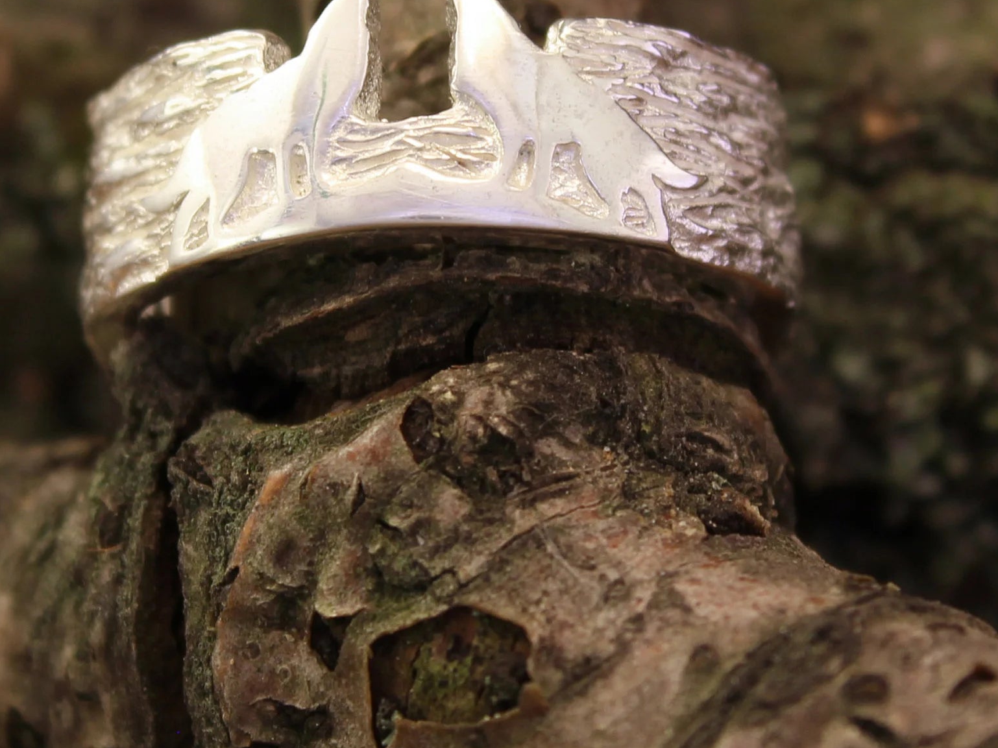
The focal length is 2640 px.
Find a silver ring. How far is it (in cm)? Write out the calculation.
Position in the image: (438, 171)
Opposite edges: (93, 159), (782, 136)
Apparent size = √((782 − 93)² + (159 − 136)²) = 689 px
Actual size ≈ 2.0 cm
Distance = focal length × actual size / apparent size = 2640 × 2.0 / 689 = 7.7 cm
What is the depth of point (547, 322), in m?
0.078
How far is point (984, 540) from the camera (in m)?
0.093
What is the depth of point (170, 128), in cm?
8.2
